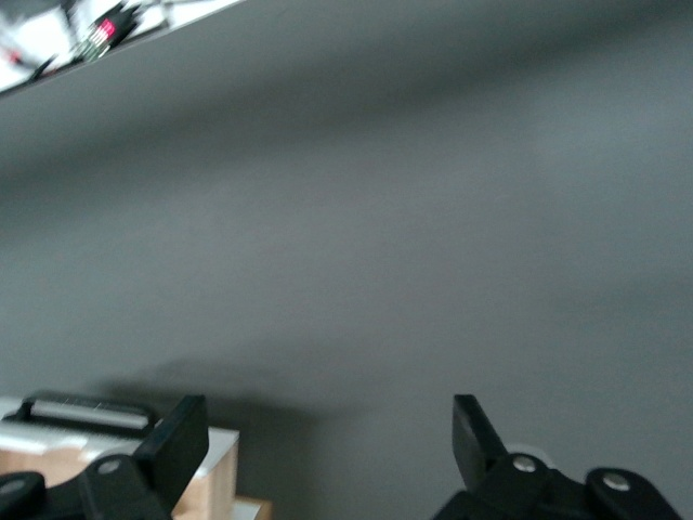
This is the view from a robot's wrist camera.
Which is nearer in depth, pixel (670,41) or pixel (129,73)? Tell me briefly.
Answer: Pixel (670,41), it seems.
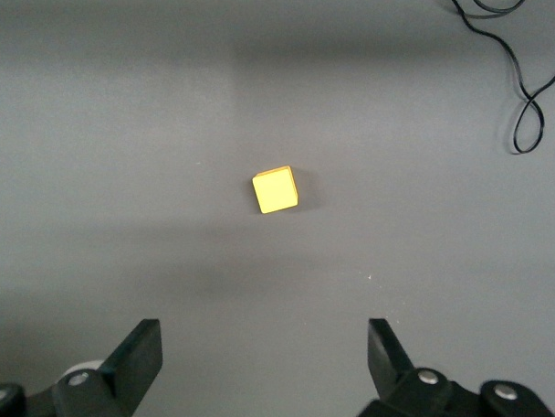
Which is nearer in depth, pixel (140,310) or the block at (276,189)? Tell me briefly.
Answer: The block at (276,189), it seems.
